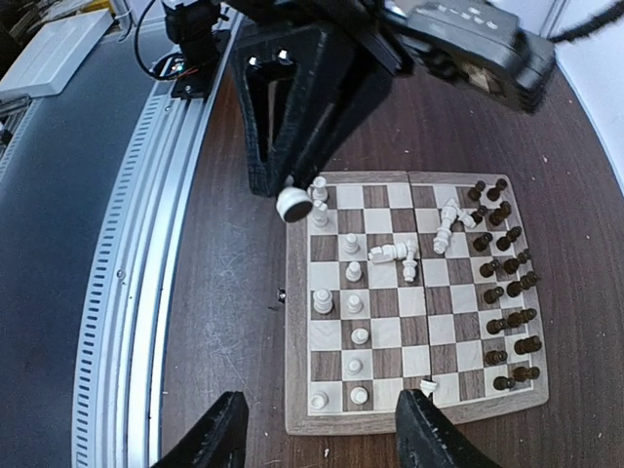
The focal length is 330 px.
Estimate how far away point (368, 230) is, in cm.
35.7
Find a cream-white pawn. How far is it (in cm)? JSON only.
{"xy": [358, 394], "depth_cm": 28.3}
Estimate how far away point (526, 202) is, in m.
0.40
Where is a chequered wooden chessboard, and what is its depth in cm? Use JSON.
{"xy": [425, 324], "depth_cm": 31.3}
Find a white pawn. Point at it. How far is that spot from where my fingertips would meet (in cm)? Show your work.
Where the fingertips would meet: at (322, 408), depth ≈ 9.2 cm
White pawn: at (322, 297), depth ≈ 32.1 cm
Forward = object depth - fingertip depth = 32.1 - 9.2 = 22.9 cm
Right of the fingertips ≈ 0.4 cm
Down from the fingertips ≈ 1.1 cm
Distance = √(forward² + right² + down²) = √(22.9² + 0.4² + 1.1²) = 22.9 cm
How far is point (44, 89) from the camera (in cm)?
51.0
